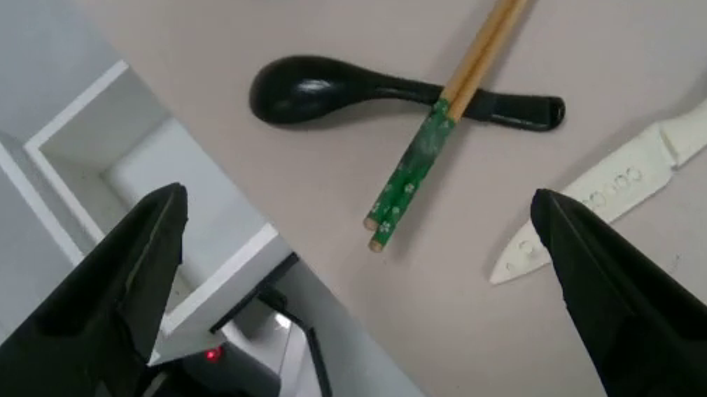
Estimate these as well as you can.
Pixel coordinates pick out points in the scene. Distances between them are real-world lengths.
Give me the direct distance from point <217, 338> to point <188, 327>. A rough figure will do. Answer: 13 centimetres.
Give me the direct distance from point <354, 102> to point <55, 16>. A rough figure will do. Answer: 128 centimetres.
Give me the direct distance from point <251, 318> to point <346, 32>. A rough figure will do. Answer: 62 centimetres.
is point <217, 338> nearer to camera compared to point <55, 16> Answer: Yes.
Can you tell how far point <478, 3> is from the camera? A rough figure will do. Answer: 29 centimetres.
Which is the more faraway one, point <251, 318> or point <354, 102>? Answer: Point <251, 318>.
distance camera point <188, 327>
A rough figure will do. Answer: 57 centimetres.
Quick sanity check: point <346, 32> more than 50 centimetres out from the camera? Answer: No.
